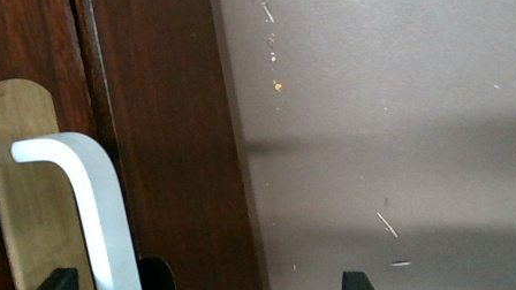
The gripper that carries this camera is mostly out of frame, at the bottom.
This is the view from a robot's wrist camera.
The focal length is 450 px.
the handle at 104,246 observed depth (cm) = 14
required lateral move for the handle at 104,246 = left
Image vertical correction to aim the jaws at the handle at 104,246 = up
